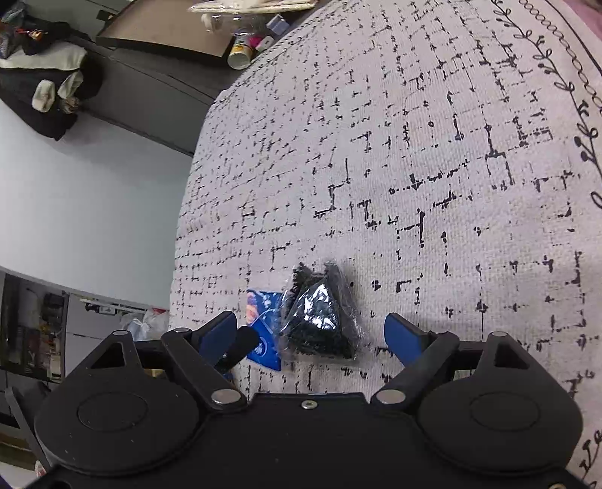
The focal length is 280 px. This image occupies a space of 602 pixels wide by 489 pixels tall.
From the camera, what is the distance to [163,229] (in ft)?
4.472

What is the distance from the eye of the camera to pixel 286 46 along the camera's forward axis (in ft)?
1.291

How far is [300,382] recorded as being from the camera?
22.1 centimetres

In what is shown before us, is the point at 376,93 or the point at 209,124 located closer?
the point at 376,93

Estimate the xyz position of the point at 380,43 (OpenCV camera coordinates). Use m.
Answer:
(0.078, -0.221, 0.237)

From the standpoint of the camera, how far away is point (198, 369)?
2.62 inches

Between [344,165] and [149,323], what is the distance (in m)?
1.384

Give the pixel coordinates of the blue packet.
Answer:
(265, 331)

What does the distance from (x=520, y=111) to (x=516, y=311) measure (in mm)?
122

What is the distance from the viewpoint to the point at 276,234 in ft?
0.926

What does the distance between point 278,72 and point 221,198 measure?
0.228 meters

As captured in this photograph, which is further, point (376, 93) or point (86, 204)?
point (86, 204)

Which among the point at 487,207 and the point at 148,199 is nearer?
the point at 487,207

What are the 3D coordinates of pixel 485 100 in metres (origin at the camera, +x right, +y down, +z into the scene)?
(0.120, -0.101, 0.143)

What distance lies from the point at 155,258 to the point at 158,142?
68.6 cm

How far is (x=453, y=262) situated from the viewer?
0.479 feet

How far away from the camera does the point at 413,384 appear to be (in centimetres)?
6.1

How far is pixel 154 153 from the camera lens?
137.3cm
